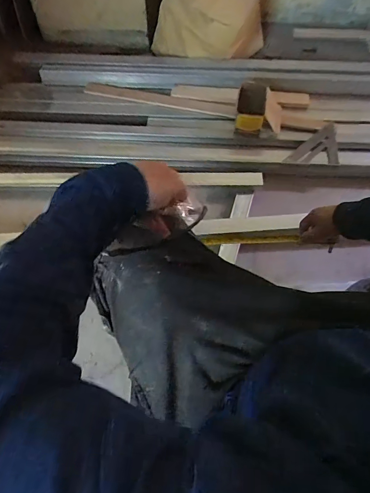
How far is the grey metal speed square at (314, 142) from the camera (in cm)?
109.8
